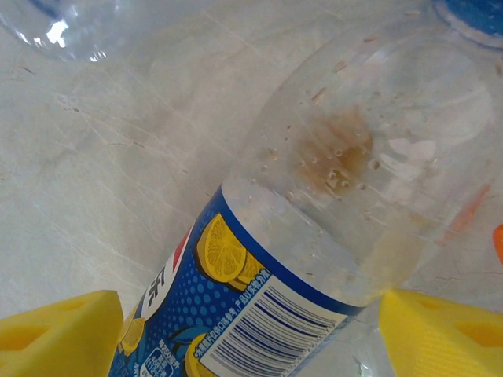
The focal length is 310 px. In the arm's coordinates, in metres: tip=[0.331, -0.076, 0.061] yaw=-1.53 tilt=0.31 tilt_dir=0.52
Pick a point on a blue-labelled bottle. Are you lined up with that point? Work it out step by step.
Blue-labelled bottle: at (259, 290)
Spot straight below the gripper: (249, 306)
Offset right in the image ~ 0.005 m
Offset up in the image ~ 0.013 m
Image right, in the arm's axes = (cos(yaw), sin(yaw)) = (cos(-1.53), sin(-1.53)) = (0.041, -0.999)
Image up, in the arm's axes = (-sin(yaw), cos(yaw)) = (0.999, 0.041)
Move = offset right * image right + offset up * image up = 0.005 * (0.041, -0.999) + 0.013 * (0.999, 0.041) = (0.013, -0.004) m
Target = tip + move = (0.331, -0.076) + (0.013, -0.004) = (0.344, -0.080) m
Distance to move = sqrt(0.013**2 + (-0.004)**2) = 0.014 m
Lined up (within 0.02 m)? 0.014 < 0.02, so yes
